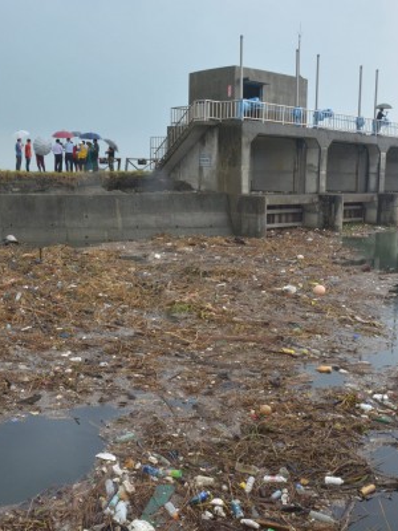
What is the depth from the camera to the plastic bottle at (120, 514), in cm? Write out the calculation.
Edges: (121, 500), (120, 524)
True span across the line of sight ≈ 17.9 cm
Span in pixels = √((121 - 120)² + (524 - 500)²) = 24 px
Focal length ≈ 600 px
Depth = focal length × true span / span in pixels = 600 × 17.9 / 24 = 447.5 cm
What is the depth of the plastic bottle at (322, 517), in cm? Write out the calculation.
Edges: (309, 514), (336, 521)
True span across the line of sight ≈ 21.8 cm
Span in pixels = √((336 - 309)² + (521 - 514)²) = 28 px
Depth = focal length × true span / span in pixels = 600 × 21.8 / 28 = 467.1 cm
